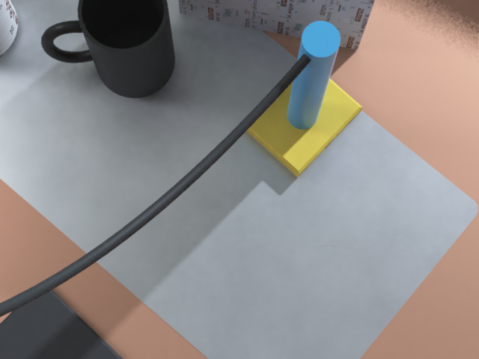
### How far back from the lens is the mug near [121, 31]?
about 91.3 cm

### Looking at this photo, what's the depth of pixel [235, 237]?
about 87.7 cm

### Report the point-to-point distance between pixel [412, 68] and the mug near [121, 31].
about 25.8 cm

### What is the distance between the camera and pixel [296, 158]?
about 87.7 cm

